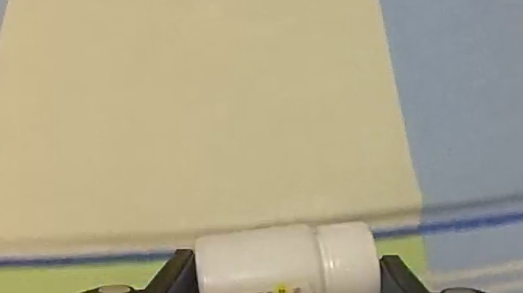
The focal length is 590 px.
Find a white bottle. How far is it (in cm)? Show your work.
Pixel: (286, 277)
Endpoints: (198, 288), (379, 265)
Span in pixels = √((379 − 198)² + (288 − 265)²) = 182 px
Real span ≈ 4.6 cm
Depth = focal length × real span / span in pixels = 590 × 4.6 / 182 = 14.9 cm
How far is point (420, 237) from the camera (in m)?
0.178
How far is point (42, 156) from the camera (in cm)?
18.1
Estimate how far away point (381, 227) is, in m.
0.178
